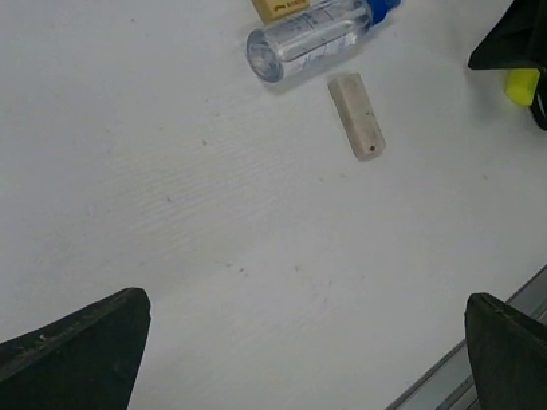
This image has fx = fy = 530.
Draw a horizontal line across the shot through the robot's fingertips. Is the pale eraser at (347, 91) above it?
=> Yep.
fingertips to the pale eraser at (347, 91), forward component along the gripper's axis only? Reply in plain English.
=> Moving straight along its axis, the tool tip reaches the level of the pale eraser at (347, 91) after 21.0 cm.
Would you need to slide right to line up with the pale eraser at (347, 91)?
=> Yep
